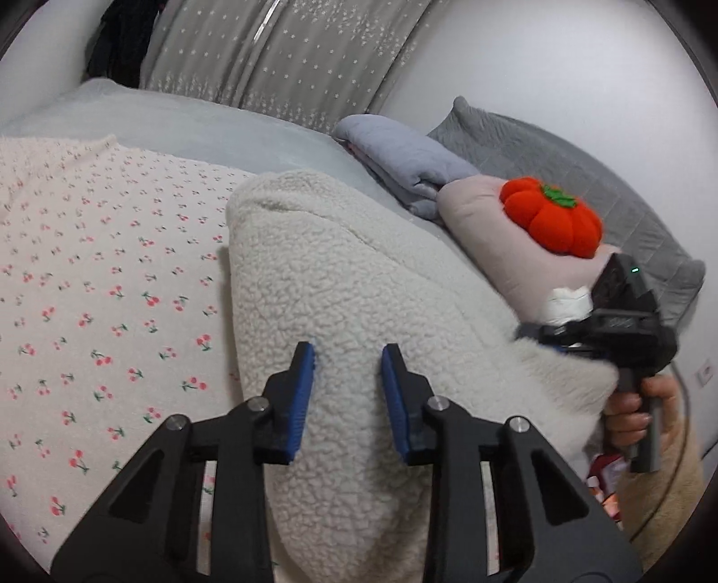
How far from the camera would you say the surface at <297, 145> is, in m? 0.828 meters
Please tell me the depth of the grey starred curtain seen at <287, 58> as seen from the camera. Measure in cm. 146.4 centimeters
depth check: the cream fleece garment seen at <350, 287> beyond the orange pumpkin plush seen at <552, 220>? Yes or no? No
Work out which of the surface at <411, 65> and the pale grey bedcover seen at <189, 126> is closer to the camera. The pale grey bedcover seen at <189, 126>
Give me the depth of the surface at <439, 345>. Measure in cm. 15.2 centimeters
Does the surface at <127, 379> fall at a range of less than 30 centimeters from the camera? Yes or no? Yes
